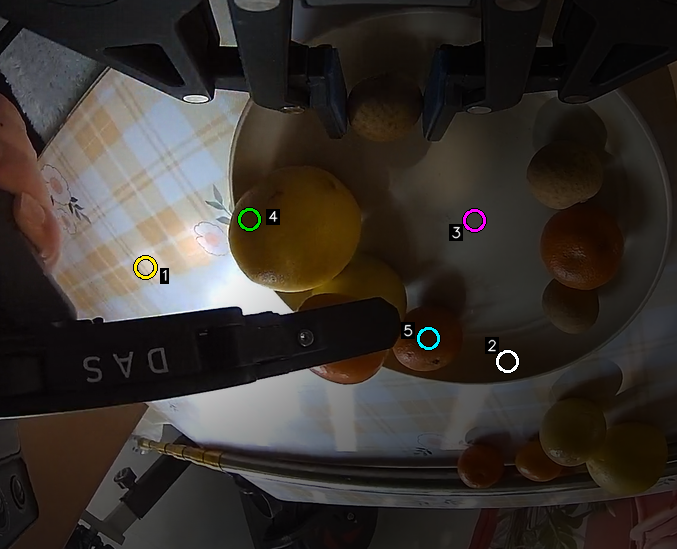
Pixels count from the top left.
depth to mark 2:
227 mm.
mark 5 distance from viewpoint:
220 mm.
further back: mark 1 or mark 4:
Mark 1.
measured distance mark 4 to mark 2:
154 mm.
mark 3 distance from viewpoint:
194 mm.
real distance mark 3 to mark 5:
65 mm.
